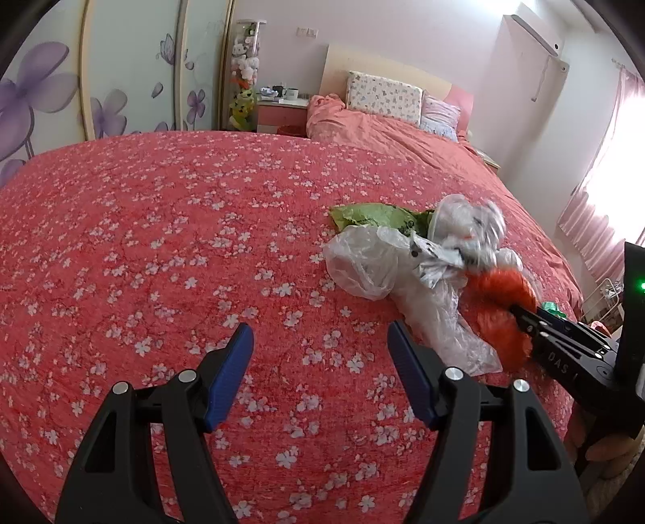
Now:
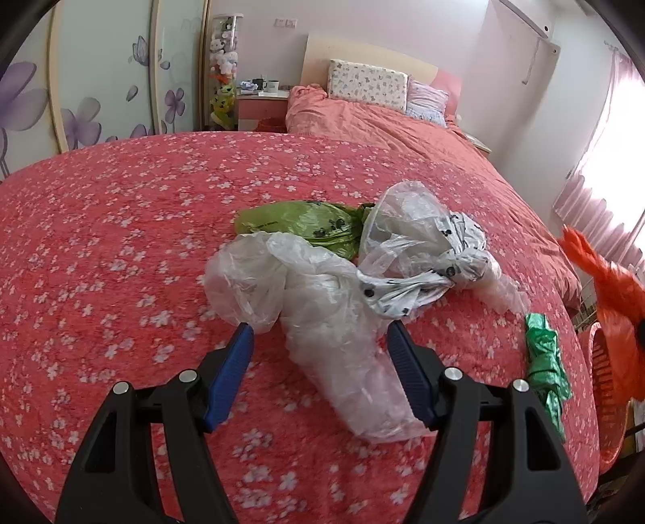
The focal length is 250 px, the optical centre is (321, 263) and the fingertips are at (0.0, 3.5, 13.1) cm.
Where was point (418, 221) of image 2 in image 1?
[464, 226]
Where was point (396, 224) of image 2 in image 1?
[450, 228]
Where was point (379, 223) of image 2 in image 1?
[440, 226]
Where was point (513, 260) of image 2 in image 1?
[528, 263]
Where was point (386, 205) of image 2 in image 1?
[442, 212]
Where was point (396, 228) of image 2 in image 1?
[449, 231]
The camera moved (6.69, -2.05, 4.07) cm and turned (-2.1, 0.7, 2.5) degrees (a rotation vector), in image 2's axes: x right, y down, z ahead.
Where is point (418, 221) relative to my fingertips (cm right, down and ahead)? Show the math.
Match in image 1: (464, 226)
Lens distortion: too large to triangulate
Depth by eye: about 18.0 cm
Right of the camera: about 7.4 cm
Down from the camera: about -3.3 cm
From the fingertips = (right, down, depth) - fingertips = (7.4, -3.3, 18.0) - (0.0, 3.5, 13.1) = (7.4, -6.8, 4.9) cm
Between the fingers? no
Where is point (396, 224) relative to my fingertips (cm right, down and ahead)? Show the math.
Match in image 1: (450, 228)
Lens distortion: too large to triangulate
Depth by eye: about 18.0 cm
Right of the camera: about 5.6 cm
Down from the camera: about -3.0 cm
From the fingertips = (right, down, depth) - fingertips = (5.6, -3.0, 18.0) - (0.0, 3.5, 13.1) = (5.6, -6.5, 4.9) cm
Between the fingers? no
